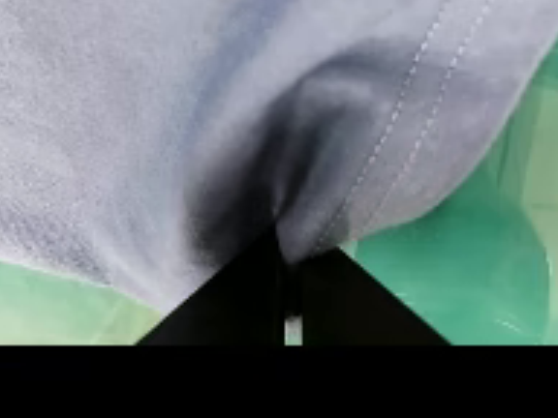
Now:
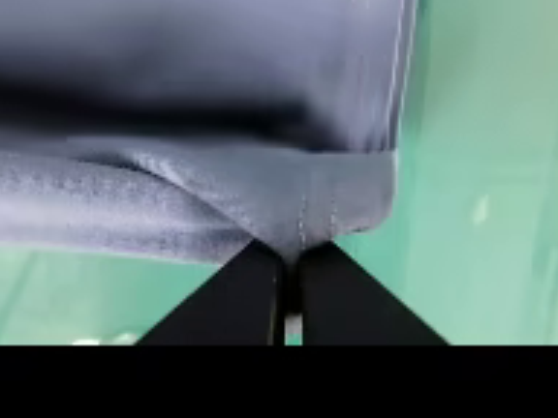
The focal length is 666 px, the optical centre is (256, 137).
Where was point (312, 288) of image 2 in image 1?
on the gripper
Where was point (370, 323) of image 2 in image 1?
on the gripper
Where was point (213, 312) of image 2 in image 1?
on the gripper
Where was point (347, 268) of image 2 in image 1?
on the gripper
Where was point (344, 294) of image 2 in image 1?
on the gripper
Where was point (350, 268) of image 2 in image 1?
on the gripper
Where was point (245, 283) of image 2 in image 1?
on the gripper
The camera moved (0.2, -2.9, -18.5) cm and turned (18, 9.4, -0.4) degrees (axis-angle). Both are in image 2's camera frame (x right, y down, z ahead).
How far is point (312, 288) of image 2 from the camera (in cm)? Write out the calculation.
Match in image 1: it moves with the camera, so can't triangulate
Depth by eye: about 13.0 cm
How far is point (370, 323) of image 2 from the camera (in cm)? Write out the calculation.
Match in image 1: it moves with the camera, so can't triangulate
Depth by eye: about 11.2 cm
